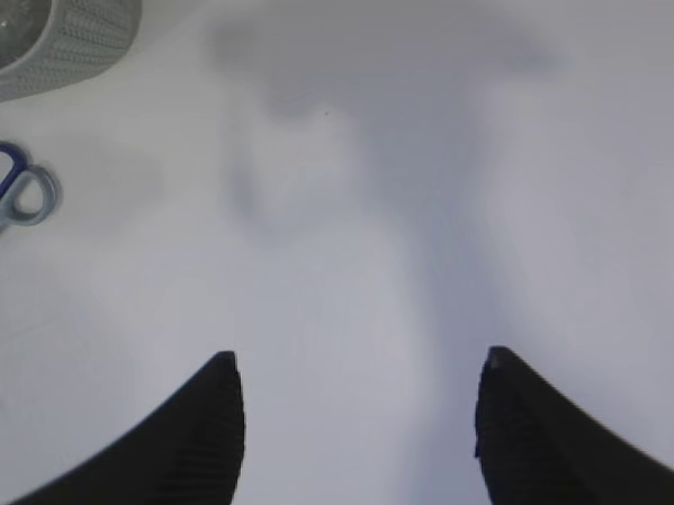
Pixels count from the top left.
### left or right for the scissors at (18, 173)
Left, as far as I can tell.

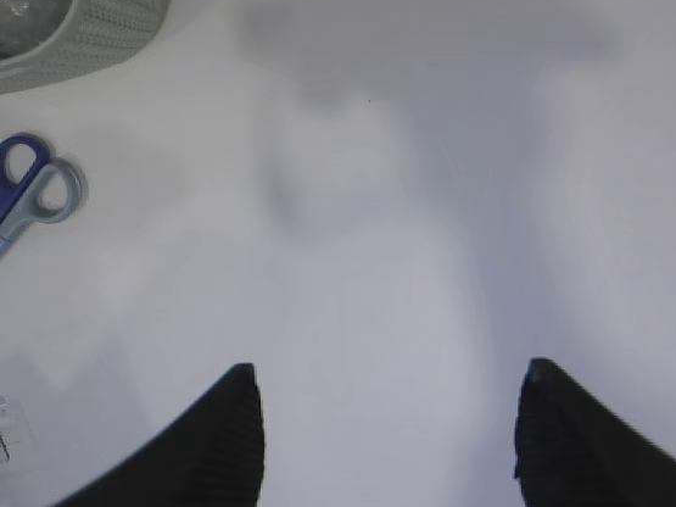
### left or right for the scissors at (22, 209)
Left, as far as I can tell.

